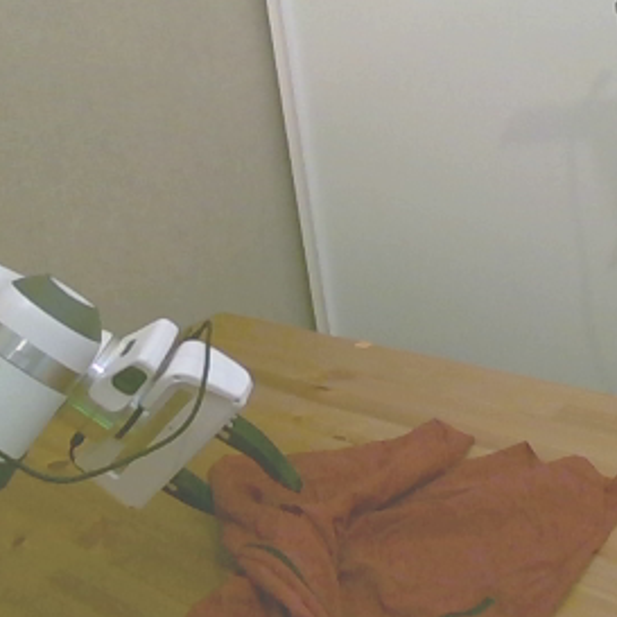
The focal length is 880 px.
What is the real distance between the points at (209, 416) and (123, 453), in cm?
10.7
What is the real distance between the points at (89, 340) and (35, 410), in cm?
6.6
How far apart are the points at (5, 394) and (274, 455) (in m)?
0.259
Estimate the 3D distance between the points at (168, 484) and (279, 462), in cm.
11.6
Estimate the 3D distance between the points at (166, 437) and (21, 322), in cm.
19.8
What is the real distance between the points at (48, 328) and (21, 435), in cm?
8.5
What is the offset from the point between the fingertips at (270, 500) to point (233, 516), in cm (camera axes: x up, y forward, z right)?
-1.8, 0.9, -3.6
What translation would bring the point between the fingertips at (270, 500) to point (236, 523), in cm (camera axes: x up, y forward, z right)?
-2.4, 0.7, -3.4
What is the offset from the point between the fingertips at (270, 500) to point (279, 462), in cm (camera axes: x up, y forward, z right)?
4.6, -3.1, 1.1
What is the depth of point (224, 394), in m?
0.772
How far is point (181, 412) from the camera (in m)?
0.792
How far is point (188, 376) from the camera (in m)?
0.764
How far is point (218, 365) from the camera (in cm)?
78.4
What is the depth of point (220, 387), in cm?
76.9
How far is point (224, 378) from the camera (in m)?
0.777
